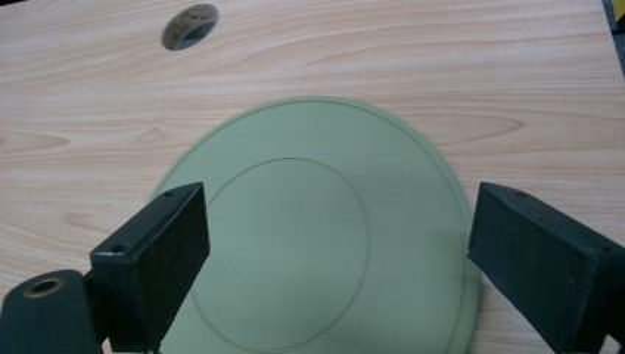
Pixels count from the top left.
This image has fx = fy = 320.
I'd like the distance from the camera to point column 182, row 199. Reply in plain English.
The camera is separated from point column 182, row 199 by 8.4 cm.
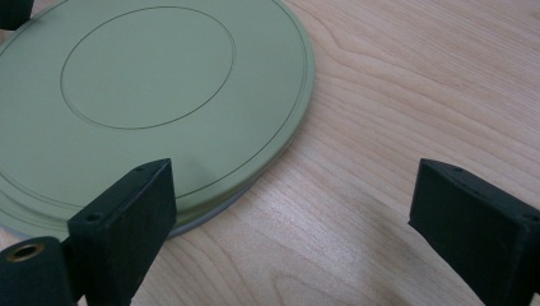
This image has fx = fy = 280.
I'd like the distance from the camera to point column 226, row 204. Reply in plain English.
The camera is separated from point column 226, row 204 by 11.6 cm.
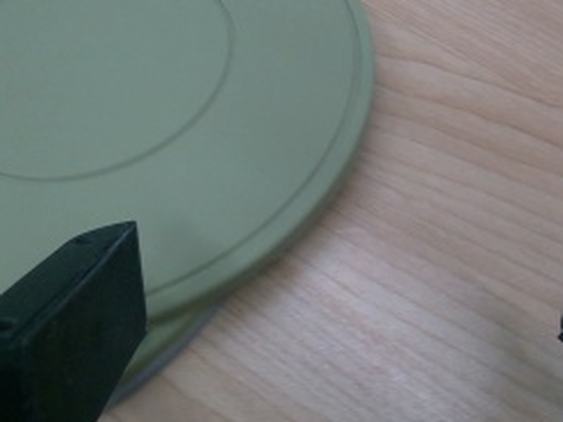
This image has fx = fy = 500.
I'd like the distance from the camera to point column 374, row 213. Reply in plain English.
The camera is separated from point column 374, row 213 by 12.8 cm.
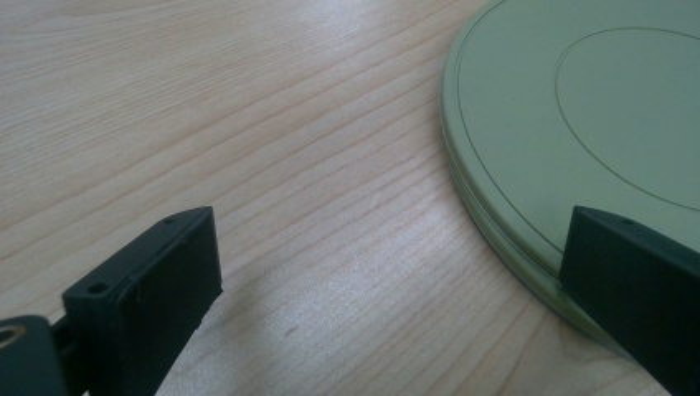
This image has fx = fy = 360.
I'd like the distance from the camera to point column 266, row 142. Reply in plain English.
The camera is separated from point column 266, row 142 by 13.6 cm.
